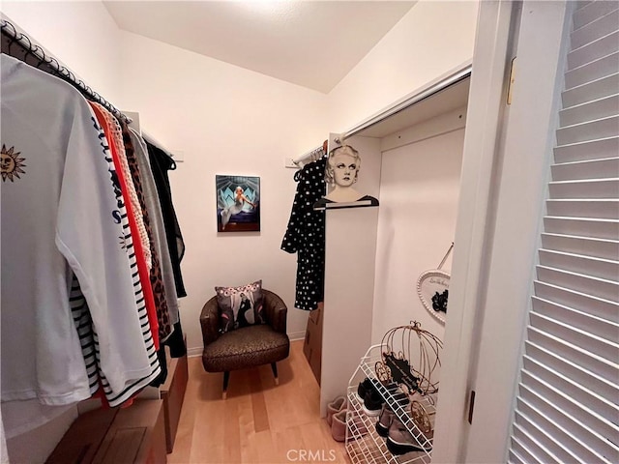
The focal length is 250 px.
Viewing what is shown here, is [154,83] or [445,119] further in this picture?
[154,83]

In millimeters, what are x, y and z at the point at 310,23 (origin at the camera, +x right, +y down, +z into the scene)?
(9, -1313, 1565)

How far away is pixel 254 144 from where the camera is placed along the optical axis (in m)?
2.39

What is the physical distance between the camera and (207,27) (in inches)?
68.2

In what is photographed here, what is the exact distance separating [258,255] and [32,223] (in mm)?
2080

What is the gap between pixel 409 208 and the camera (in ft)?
4.70

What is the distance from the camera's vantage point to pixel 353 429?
1.51 metres

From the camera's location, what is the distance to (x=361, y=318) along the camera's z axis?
1714 millimetres

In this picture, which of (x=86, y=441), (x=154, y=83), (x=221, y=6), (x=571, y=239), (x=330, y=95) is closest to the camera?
(x=571, y=239)

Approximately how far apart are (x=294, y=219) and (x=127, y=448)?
139 cm

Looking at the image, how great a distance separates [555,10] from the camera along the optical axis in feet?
1.50

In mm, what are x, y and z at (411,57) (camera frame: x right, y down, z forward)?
(578, -990, 1409)

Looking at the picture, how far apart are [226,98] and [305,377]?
257 cm

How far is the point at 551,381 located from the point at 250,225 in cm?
227

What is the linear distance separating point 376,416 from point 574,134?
54.5 inches

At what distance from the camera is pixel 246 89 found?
7.55 ft

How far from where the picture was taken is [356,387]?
1.59 meters

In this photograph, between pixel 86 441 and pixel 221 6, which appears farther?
pixel 221 6

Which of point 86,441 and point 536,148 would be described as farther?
point 86,441

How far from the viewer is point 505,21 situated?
0.53m

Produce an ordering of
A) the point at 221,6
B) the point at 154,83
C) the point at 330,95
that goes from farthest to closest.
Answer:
the point at 330,95 > the point at 154,83 > the point at 221,6

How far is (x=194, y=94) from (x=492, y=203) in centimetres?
243

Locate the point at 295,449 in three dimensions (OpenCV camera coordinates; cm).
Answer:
(-9, 132, 151)
